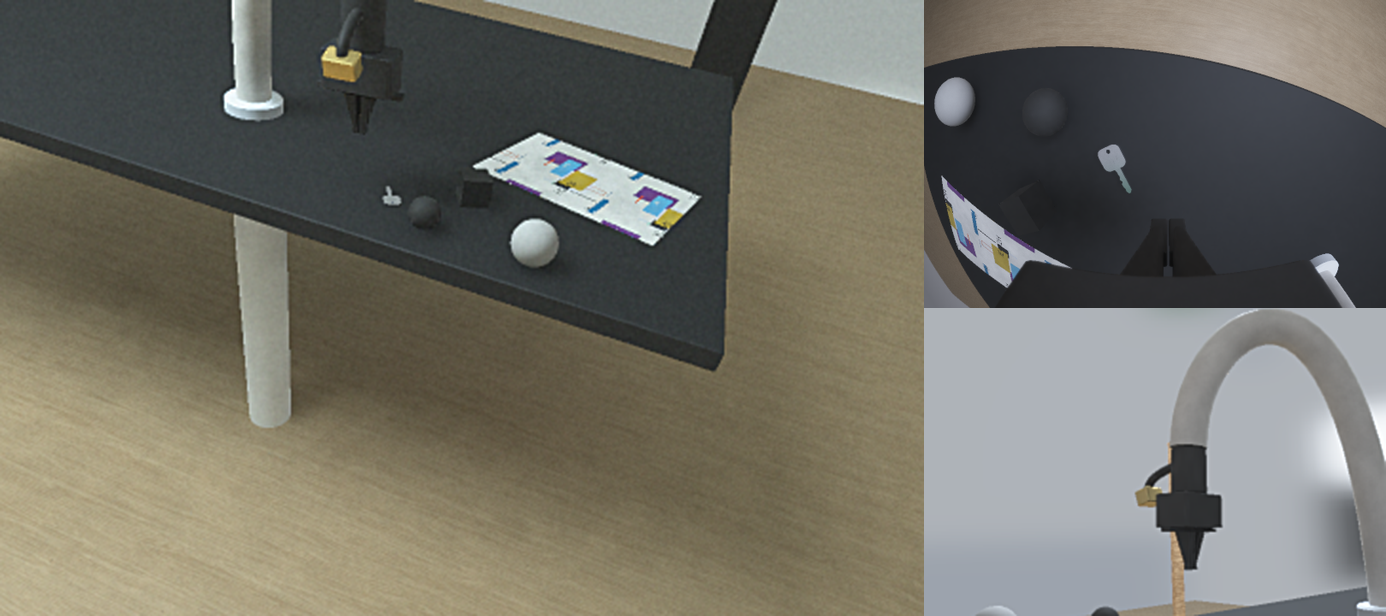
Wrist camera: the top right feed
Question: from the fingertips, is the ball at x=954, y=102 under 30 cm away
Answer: Yes.

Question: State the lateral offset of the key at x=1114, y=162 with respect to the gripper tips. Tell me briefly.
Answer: Should be 4.8 cm to the left.

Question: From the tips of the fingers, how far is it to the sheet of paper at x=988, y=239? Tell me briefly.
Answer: Around 34.5 cm, I'd say.

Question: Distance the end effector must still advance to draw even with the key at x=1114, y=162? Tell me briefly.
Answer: Looks like 7.9 cm.

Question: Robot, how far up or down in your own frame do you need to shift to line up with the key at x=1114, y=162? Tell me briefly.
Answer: 0.8 cm up in the wrist view.

